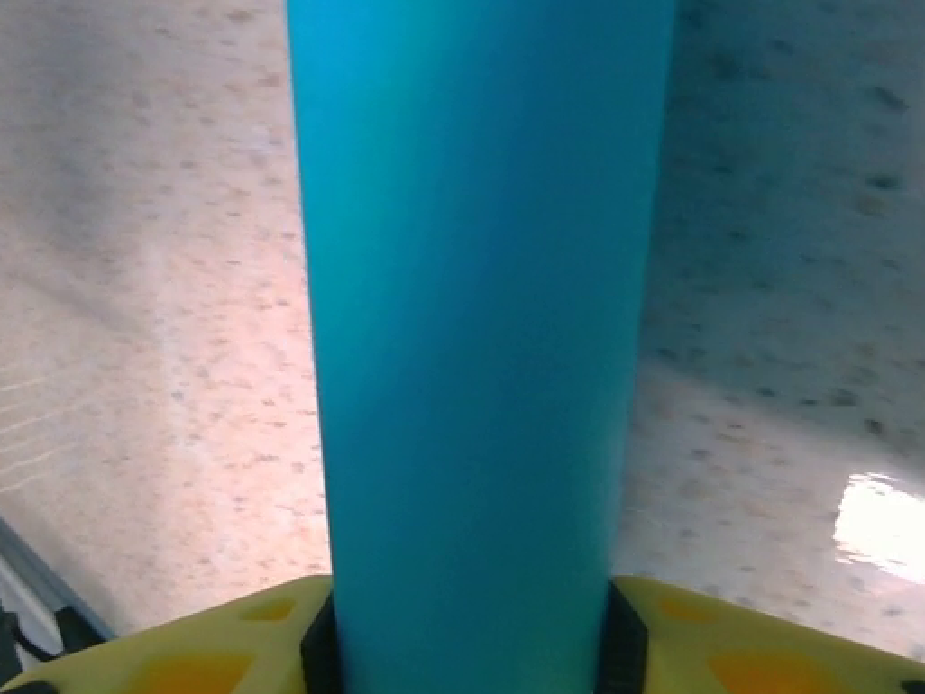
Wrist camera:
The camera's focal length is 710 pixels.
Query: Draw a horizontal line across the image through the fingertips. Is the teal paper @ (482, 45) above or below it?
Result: above
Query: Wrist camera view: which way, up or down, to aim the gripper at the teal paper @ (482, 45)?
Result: up
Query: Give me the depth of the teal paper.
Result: 5.3 centimetres
